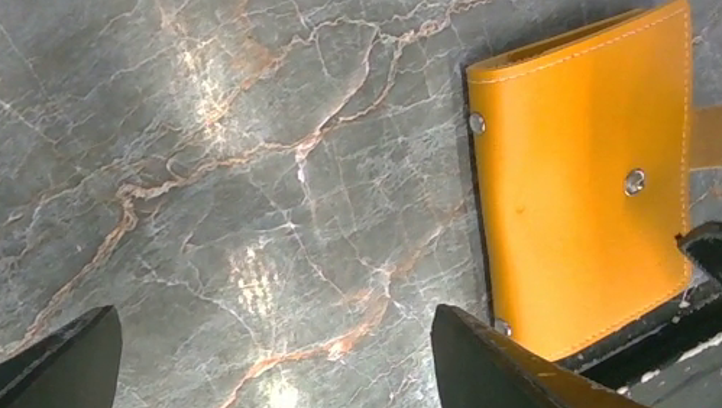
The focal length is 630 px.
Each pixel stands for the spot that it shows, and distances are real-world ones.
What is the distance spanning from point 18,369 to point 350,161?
4.22 inches

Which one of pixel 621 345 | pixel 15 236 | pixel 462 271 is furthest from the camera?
pixel 621 345

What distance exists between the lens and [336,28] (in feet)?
0.55

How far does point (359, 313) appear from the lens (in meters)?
0.20

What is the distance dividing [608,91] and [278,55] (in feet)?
0.33

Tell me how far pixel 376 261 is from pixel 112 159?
8.5 centimetres

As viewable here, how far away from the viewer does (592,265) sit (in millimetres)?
214

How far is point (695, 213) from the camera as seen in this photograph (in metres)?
0.27

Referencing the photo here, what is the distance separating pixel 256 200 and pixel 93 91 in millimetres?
50

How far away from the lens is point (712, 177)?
26.6 cm

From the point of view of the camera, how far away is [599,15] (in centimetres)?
21.2

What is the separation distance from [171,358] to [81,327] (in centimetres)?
5.1

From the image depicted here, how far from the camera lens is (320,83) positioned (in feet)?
0.55

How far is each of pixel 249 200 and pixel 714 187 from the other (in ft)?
0.65

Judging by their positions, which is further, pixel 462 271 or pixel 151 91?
pixel 462 271

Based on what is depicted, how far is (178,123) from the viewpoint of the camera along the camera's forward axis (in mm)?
152

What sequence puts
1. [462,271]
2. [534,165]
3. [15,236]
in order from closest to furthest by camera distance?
[15,236], [534,165], [462,271]

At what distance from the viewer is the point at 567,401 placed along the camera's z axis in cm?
9.1

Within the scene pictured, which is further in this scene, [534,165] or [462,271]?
[462,271]

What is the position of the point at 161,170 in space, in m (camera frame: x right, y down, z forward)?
(-0.050, -0.009, 0.152)

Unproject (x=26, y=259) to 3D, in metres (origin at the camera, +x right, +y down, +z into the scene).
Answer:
(-0.080, 0.013, 0.141)

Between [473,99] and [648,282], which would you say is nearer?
[473,99]

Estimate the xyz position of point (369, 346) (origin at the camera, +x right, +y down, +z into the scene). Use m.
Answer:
(0.002, 0.046, 0.202)
